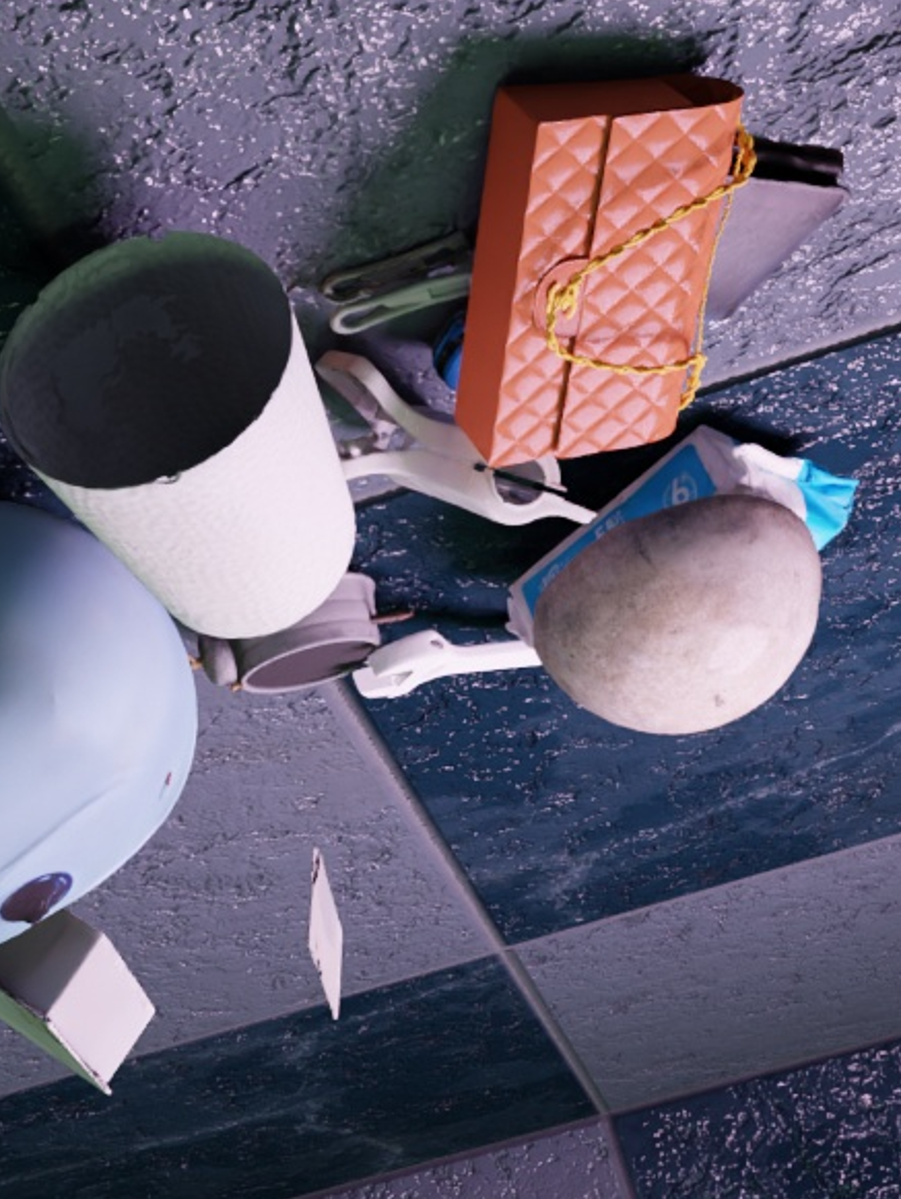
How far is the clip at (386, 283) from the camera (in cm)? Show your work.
Edge pixels: (323, 296), (470, 246)
Real span: about 7.5 cm
Span in the image = sqrt((470 - 323)^2 + (296 - 246)^2) = 155 px
Focal length: about 1890 px
Distance = focal length * real span / span in the image = 1890 * 7.5 / 155 = 91.5 cm
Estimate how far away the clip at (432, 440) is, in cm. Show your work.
Edge pixels: (316, 365), (593, 516)
Real span: about 16.3 cm
Span in the image = sqrt((593 - 316)^2 + (516 - 365)^2) = 315 px
Distance = focal length * real span / span in the image = 1890 * 16.3 / 315 = 97.8 cm
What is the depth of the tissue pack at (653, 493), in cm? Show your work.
Edge pixels: (513, 583), (857, 486)
Real span: about 22.1 cm
Span in the image = sqrt((857 - 513)^2 + (583 - 486)^2) = 357 px
Distance = focal length * real span / span in the image = 1890 * 22.1 / 357 = 117.0 cm
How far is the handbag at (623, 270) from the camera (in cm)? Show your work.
Edge pixels: (630, 80), (581, 457)
Real span: about 17.4 cm
Span in the image = sqrt((630 - 581)^2 + (457 - 80)^2) = 380 px
Distance = focal length * real span / span in the image = 1890 * 17.4 / 380 = 86.5 cm
